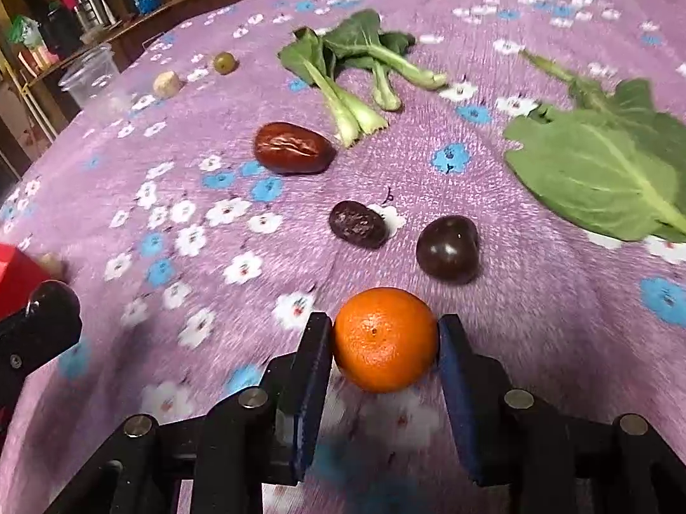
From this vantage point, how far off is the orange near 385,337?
Around 11 cm.
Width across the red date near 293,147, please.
I'd say 3 cm.
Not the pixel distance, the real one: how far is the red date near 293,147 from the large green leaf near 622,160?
Estimated: 17 cm.
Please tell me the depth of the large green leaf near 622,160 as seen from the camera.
16 cm or so.
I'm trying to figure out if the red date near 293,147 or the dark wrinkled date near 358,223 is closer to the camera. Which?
That's the dark wrinkled date.
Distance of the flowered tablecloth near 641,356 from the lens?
That's 12 cm.
